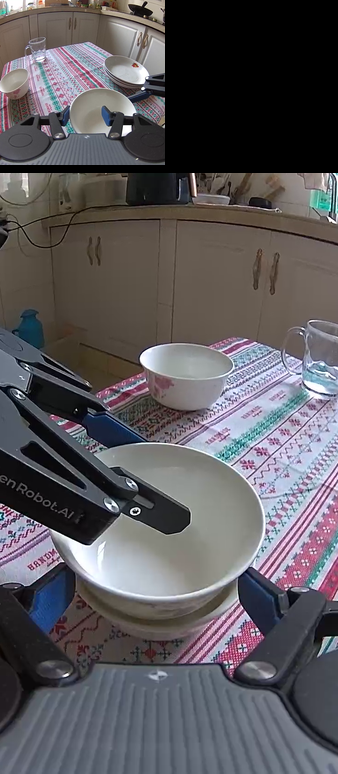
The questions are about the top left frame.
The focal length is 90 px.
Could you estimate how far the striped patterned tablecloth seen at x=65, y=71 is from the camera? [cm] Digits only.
35.8
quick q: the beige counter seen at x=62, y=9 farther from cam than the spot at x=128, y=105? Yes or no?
yes
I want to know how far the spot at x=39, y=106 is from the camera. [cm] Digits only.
23.1
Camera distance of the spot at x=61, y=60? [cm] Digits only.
40.7
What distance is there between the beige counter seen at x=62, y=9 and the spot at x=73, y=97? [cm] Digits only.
90.5
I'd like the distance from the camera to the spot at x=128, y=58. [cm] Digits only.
37.6
